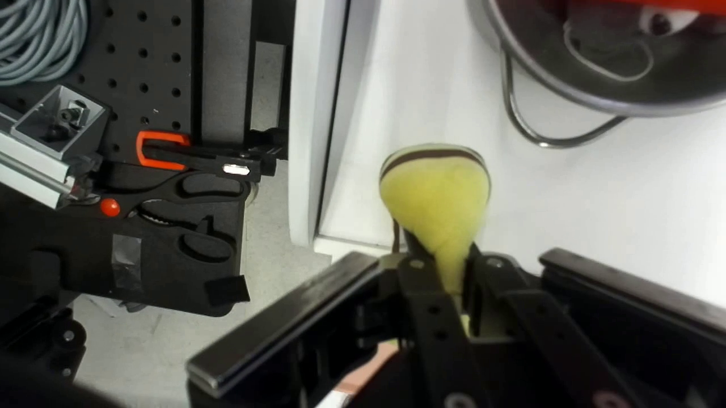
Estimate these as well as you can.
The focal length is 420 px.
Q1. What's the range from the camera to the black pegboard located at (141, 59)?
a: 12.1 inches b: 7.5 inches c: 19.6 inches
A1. a

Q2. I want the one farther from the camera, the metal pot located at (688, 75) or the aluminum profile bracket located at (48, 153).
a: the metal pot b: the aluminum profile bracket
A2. b

